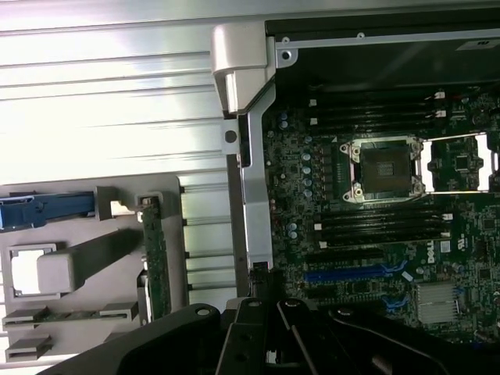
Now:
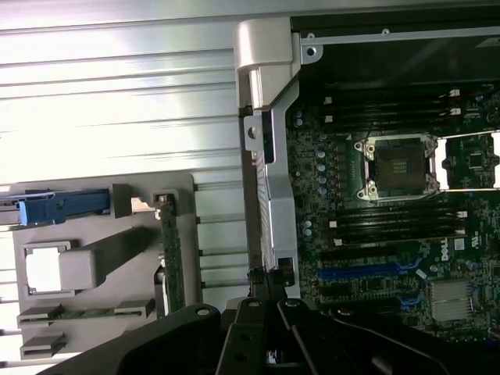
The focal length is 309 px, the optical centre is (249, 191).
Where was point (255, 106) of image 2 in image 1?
[231, 110]
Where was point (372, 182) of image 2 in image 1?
[357, 184]
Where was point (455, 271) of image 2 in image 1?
[441, 273]
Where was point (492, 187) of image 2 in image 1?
[477, 190]
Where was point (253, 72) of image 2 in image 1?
[229, 76]
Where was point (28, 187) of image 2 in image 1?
[14, 190]
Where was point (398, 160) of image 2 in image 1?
[383, 162]
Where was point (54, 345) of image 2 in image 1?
[40, 348]
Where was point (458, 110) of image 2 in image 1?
[443, 112]
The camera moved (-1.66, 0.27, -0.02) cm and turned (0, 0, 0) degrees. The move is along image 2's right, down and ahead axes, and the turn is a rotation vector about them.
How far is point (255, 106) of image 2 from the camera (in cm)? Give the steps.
Same point in image 1: (231, 110)
Lens distortion: small
Without the rotation = (231, 110) rotated by (0, 0, 0) degrees = (231, 110)
Disparity in x = 231 - 255 = -24 px
Pixels from centre = 231 - 249 = -18 px
Depth = (focal length * move right - pixels from centre * move ahead) / disparity = (309 * (-1.66) - (-18) * (-0.02)) / (-24) = (-512.94 - 0.36) / (-24) = -513.3 / (-24) = 21.4 cm
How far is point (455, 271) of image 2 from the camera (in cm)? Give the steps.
Same point in image 1: (441, 273)
Lens distortion: small
Without the rotation = (441, 273) rotated by (0, 0, 0) degrees = (441, 273)
Disparity in x = 441 - 455 = -14 px
Pixels from centre = 441 - 249 = 192 px
Depth = (focal length * move right - pixels from centre * move ahead) / disparity = (309 * (-1.66) - 192 * (-0.02)) / (-14) = (-512.94 - (-3.84)) / (-14) = -509.1 / (-14) = 36.4 cm
